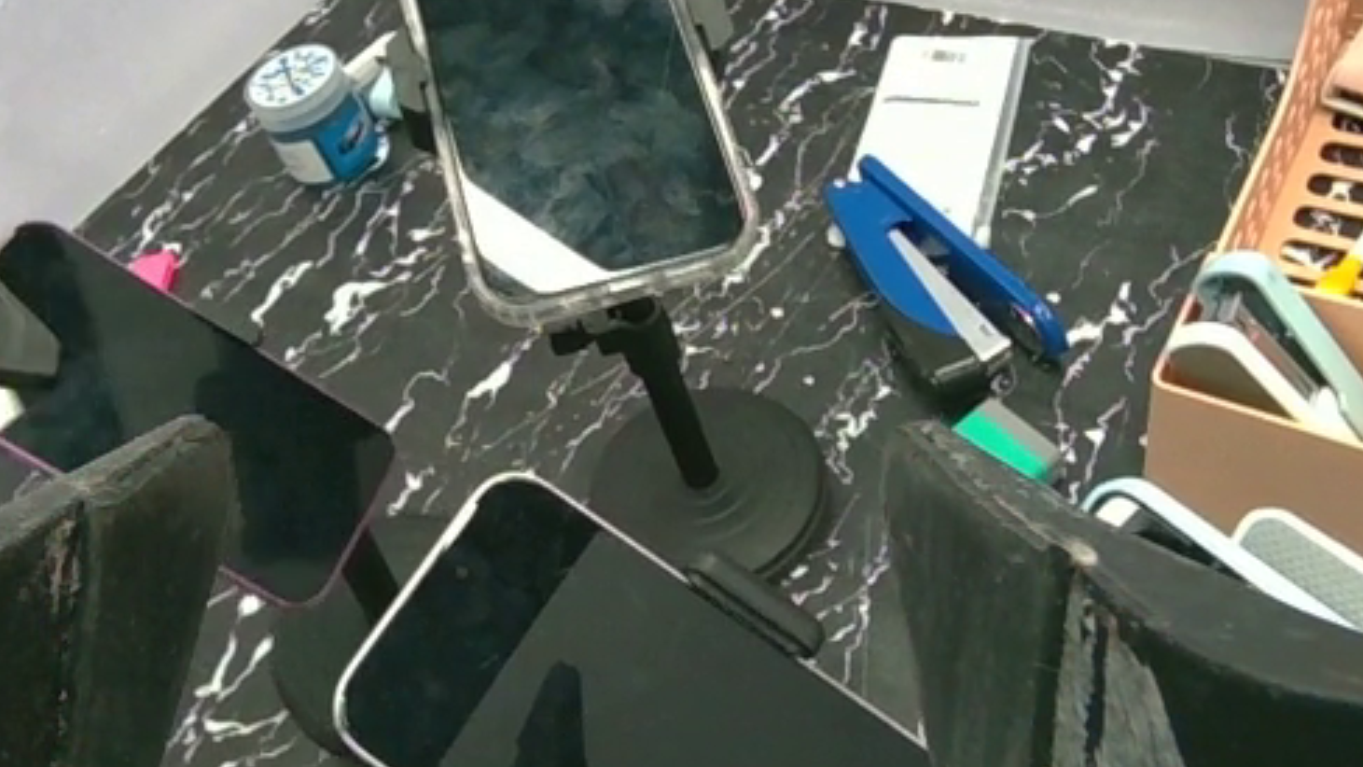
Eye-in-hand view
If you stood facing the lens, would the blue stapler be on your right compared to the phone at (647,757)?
no
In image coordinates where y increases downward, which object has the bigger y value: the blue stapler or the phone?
the phone
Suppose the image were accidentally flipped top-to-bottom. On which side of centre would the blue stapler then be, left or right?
right
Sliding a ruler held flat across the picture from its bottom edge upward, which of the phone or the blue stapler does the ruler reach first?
the phone
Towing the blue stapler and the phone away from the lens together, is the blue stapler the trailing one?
no
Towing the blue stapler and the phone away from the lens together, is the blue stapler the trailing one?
no
